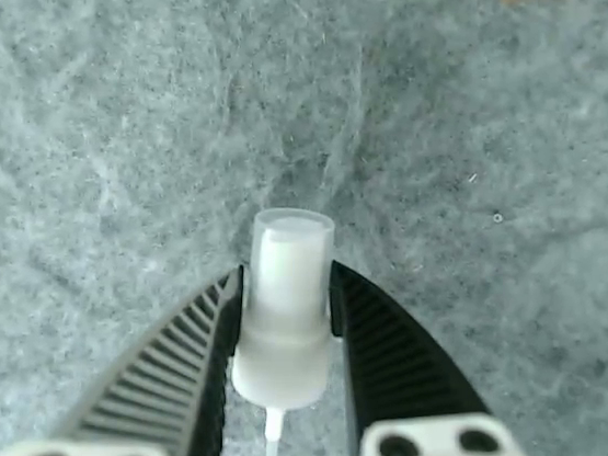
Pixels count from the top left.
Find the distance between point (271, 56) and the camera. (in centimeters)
16 cm.

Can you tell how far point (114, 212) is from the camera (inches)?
7 in.

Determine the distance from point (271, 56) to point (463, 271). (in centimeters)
9 cm.

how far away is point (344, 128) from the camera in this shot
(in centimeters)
16 cm.

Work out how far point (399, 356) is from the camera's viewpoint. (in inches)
4 in.

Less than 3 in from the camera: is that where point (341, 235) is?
No.

